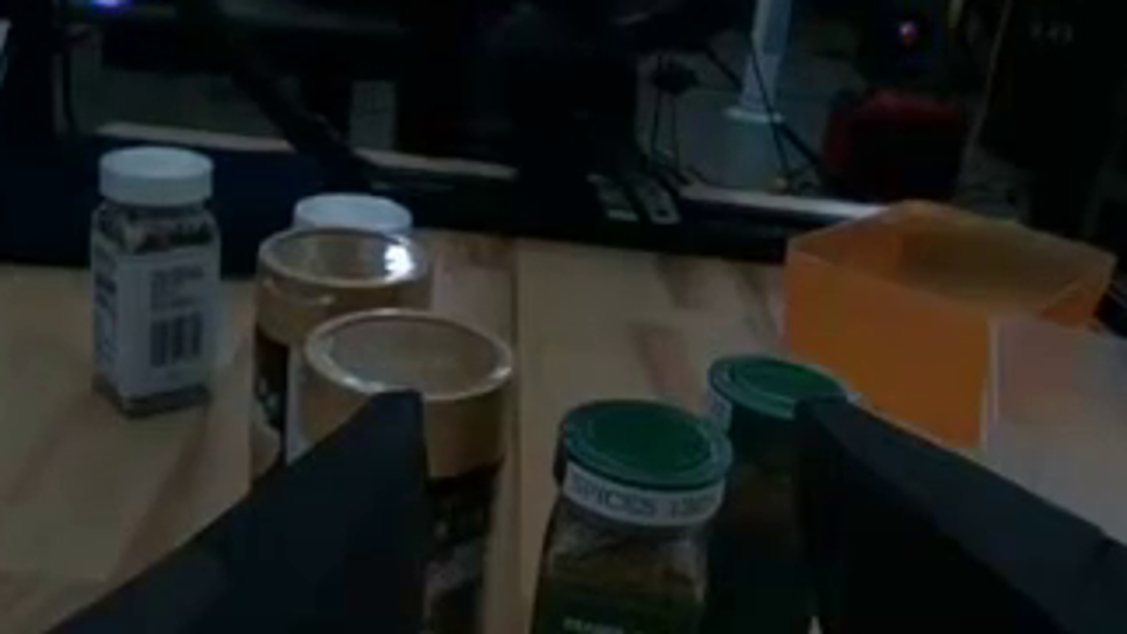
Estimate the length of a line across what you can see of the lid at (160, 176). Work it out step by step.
Real size ≈ 4.2 cm
Opposite edges: (103, 176), (211, 176)
Size in the image = 211 - 103 = 108 px
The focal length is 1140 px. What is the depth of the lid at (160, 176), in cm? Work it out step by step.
Distance from the camera = focal length · real size / size in the image = 1140 · 4.2 / 108 = 44.3 cm
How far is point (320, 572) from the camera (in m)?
0.070
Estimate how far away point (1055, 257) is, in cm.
66.6
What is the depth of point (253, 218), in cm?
65.7
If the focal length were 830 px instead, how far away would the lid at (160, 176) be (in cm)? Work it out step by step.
Distance from the camera = focal length · real size / size in the image = 830 · 4.2 / 108 = 32.3 cm
